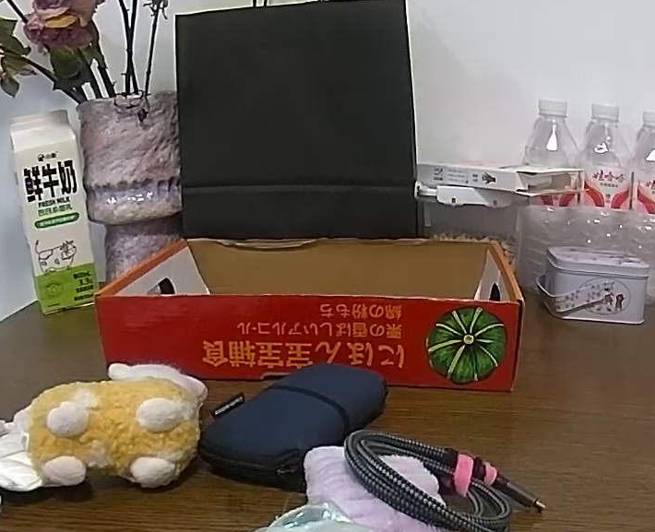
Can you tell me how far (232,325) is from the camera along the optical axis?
51.1 centimetres

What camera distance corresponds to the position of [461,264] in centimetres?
70.4

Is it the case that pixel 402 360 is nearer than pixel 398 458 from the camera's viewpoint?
No

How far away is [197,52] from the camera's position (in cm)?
71.8

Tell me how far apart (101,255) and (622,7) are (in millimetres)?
703

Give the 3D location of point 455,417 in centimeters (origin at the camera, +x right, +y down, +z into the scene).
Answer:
(8.8, 10.1, 45.8)

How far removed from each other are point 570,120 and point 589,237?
142 mm

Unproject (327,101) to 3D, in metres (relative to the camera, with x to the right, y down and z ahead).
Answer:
(0.003, -0.172, 0.702)

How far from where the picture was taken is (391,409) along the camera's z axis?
473 mm

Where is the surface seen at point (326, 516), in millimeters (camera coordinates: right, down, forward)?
(0, 98, 256)

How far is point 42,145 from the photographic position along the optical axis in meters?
0.718

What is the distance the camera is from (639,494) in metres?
0.358

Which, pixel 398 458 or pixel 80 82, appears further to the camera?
pixel 80 82

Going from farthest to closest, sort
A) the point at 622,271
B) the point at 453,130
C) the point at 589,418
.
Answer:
the point at 453,130
the point at 622,271
the point at 589,418

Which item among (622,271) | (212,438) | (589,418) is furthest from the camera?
(622,271)

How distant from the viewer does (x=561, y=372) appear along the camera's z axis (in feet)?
1.763

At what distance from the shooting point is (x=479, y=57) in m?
0.773

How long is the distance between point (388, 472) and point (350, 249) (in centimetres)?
44.6

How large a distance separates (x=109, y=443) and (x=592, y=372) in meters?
0.390

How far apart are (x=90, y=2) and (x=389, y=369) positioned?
47.3 cm

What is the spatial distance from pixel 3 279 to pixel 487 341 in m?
0.750

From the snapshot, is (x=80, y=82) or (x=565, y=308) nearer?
(x=565, y=308)

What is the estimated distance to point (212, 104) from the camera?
72.8 centimetres
